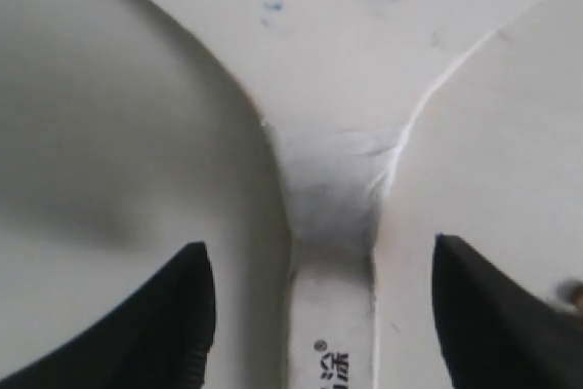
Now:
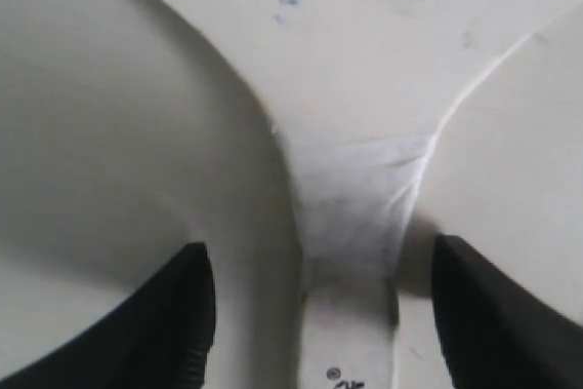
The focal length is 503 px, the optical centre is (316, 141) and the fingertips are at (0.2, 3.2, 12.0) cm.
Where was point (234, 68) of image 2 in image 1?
[224, 68]
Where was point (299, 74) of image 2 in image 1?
[282, 72]
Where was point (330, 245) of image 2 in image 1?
[316, 227]
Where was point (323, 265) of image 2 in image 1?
[309, 246]
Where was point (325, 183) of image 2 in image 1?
[310, 170]
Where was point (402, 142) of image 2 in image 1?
[378, 132]
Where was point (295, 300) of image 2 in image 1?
[285, 279]
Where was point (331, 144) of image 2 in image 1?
[315, 135]
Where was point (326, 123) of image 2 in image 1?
[307, 116]
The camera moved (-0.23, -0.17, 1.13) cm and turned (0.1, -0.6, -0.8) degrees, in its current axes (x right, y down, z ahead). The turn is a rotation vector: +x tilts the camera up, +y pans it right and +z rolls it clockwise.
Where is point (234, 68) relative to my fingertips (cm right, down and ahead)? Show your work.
In image 1: (224, 68)
Lens distortion: small
Corrected for the turn = (224, 68) rotated by (-0.1, 0.6, 0.8) degrees = (230, 68)
Shift in x = 230 - 234 = -4 px, too small to triangulate
Depth ≈ 10.0 cm
Right of the camera = (x - centre x) * depth / focal length = (234 - 316) * 10.0 / 503 = -1.6 cm
Down from the camera = (y - centre y) * depth / focal length = (68 - 141) * 10.0 / 503 = -1.5 cm
Offset = (right, down, depth) - fingertips = (-1.6, -1.5, 10.0) - (0.2, 3.2, 12.0) = (-1.8, -4.7, -2.0) cm
Between the fingers? no
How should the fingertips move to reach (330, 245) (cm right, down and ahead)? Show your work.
In image 1: (316, 227)
Lens distortion: small
Corrected for the turn = (316, 227) rotated by (-0.1, 0.6, 0.8) degrees = (320, 228)
Shift in y = 228 - 245 = -17 px
Pixels from centre = 228 - 141 = 87 px
Depth = (focal length * move down - pixels from centre * move ahead) / shift = (503 * (-0.17) - 87 * 1.13) / (-17) = (-85.51 - 98.31) / (-17) = -183.82 / (-17) = 10.8 cm
Right of the camera = (x - centre x) * depth / focal length = (330 - 316) * 10.8 / 503 = 0.3 cm
Down from the camera = (y - centre y) * depth / focal length = (245 - 141) * 10.8 / 503 = 2.2 cm
Offset = (right, down, depth) - fingertips = (0.3, 2.2, 10.8) - (0.2, 3.2, 12.0) = (0.1, -1.0, -1.2) cm
Between the fingers? maybe
